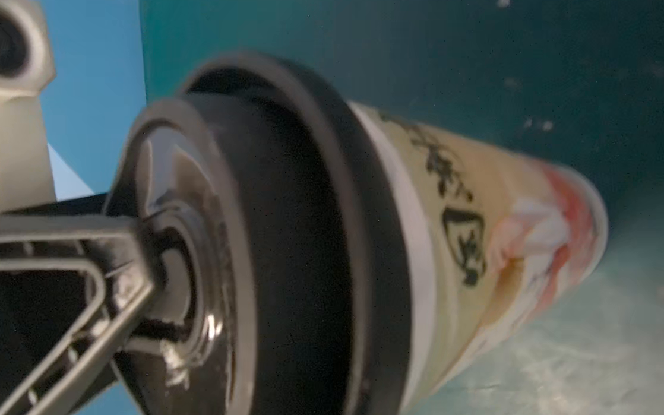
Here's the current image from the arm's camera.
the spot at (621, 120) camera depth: 19 cm
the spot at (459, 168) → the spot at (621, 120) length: 13 cm
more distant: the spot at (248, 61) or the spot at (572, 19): the spot at (572, 19)
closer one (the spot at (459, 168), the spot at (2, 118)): the spot at (459, 168)
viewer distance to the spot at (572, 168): 20 cm
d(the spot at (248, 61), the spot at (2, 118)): 11 cm
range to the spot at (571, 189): 16 cm
